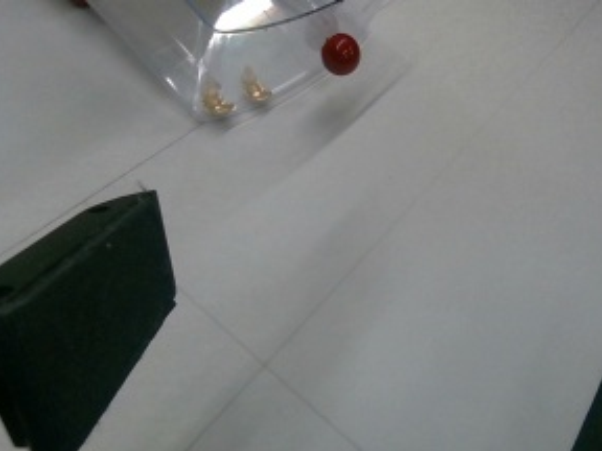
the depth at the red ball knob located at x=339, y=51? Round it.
8 inches.
